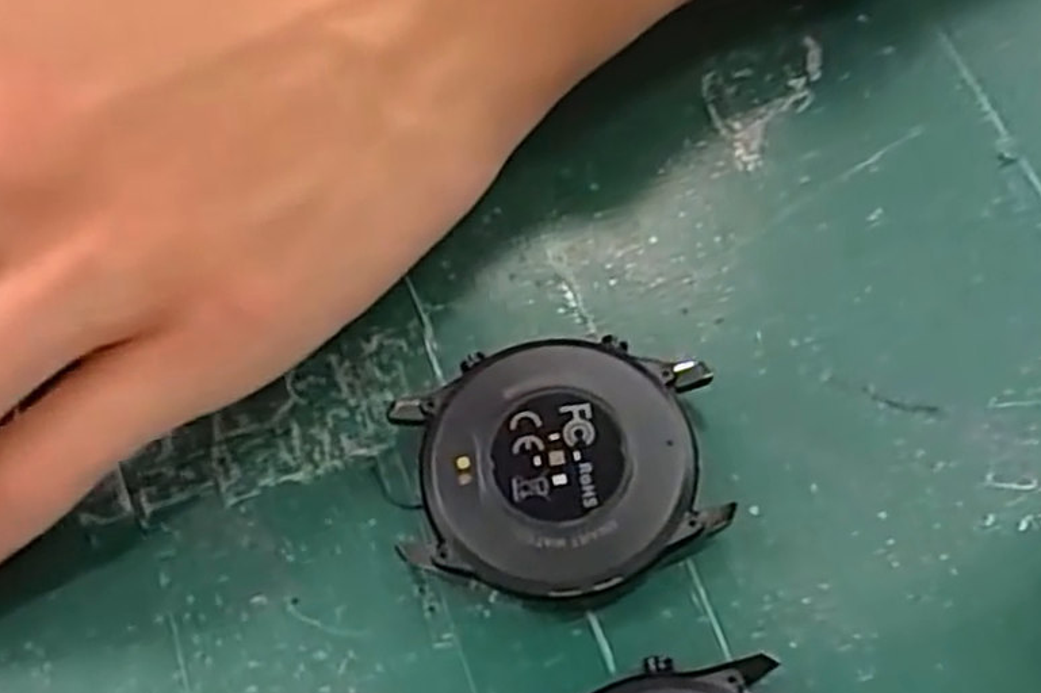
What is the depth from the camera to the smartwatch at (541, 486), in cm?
15.7
